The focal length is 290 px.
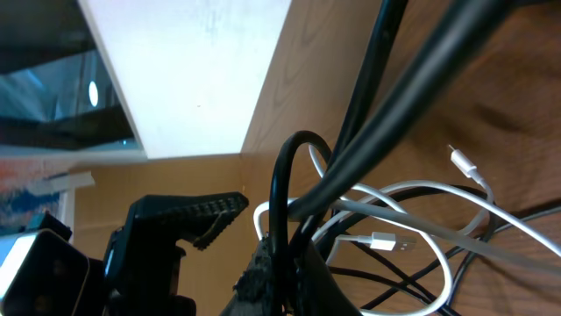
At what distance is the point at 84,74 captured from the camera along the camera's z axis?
2.294 feet

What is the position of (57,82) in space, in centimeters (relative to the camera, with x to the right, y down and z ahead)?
(-56.3, -19.0, 71.9)

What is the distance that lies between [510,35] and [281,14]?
0.453 m

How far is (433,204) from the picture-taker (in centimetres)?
25.2

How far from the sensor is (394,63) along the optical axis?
0.936 feet

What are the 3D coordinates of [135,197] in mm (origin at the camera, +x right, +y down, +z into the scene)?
(-503, 143, 1001)

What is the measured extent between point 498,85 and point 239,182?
0.982m

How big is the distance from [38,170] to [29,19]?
0.611 meters

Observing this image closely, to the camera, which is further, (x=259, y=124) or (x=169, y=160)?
(x=169, y=160)

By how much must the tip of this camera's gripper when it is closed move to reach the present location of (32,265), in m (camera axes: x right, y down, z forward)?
(-0.117, 0.017, 0.040)

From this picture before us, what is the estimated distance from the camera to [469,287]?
22.4 cm

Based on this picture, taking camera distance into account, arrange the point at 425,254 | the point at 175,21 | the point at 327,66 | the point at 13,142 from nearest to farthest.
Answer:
1. the point at 425,254
2. the point at 327,66
3. the point at 175,21
4. the point at 13,142

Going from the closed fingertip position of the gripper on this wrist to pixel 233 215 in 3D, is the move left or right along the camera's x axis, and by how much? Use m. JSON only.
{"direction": "left", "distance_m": 0.033}

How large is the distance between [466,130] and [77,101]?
93.3cm

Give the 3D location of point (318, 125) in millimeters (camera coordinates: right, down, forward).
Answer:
(66, -50, 463)

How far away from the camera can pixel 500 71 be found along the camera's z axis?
191mm

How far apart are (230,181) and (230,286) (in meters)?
0.375

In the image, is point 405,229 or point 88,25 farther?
point 88,25

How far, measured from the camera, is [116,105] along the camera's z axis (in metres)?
0.834

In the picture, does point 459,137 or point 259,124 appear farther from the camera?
point 259,124

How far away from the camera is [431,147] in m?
0.250

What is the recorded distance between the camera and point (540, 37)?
0.169 m

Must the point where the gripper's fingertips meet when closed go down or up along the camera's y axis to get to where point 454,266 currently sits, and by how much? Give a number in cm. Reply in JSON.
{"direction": "down", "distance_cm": 5.7}

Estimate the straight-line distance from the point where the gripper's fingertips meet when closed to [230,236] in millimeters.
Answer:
977

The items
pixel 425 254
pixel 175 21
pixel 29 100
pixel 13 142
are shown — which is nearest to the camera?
pixel 425 254

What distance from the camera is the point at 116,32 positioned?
541 mm

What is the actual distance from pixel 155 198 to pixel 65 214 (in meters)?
0.950
